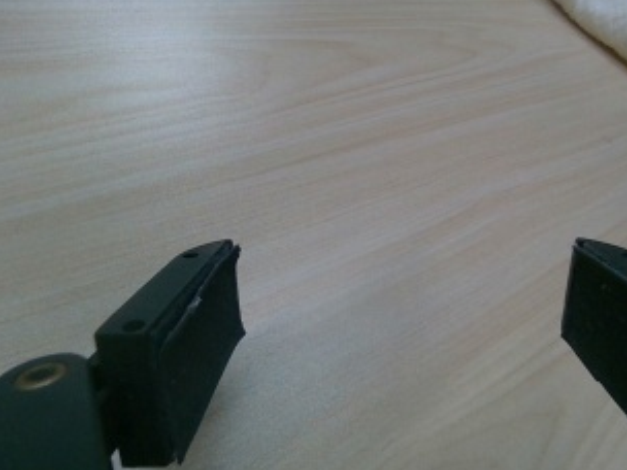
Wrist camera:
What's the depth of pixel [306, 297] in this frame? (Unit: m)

0.144 meters

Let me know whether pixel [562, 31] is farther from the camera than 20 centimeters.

Yep

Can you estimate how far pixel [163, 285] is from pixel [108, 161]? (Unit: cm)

9.5 centimeters

